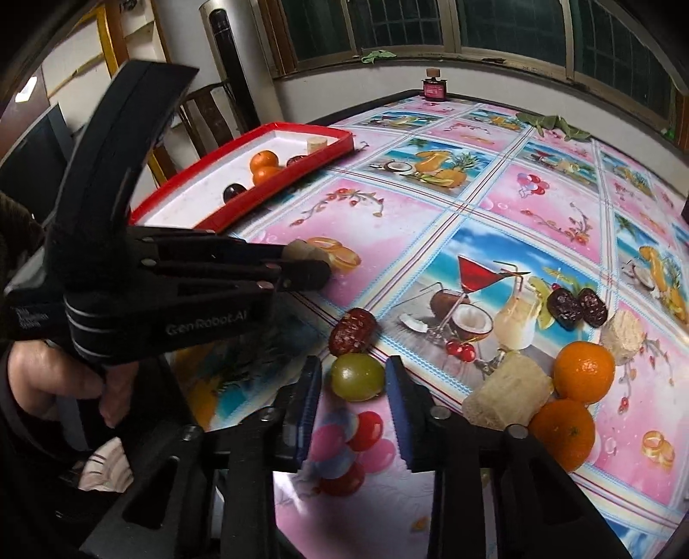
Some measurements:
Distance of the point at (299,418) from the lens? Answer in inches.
Estimated at 3.0in.
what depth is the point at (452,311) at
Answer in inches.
I'd estimate 5.9in.
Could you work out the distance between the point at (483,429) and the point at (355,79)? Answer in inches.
Roughly 72.0in.
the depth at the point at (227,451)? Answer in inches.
Looks like 2.5in.
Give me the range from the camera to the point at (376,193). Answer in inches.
I'd estimate 9.5in.
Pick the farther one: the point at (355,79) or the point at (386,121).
I think the point at (355,79).
